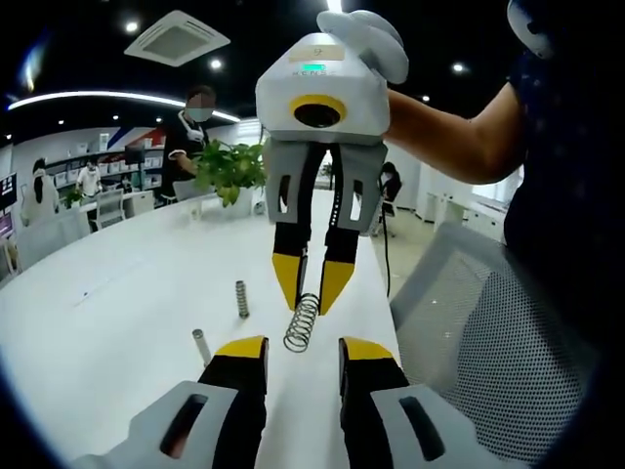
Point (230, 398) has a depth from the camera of 5.3 cm.
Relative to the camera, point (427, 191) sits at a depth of 408.6 cm.
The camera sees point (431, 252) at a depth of 27.9 cm.
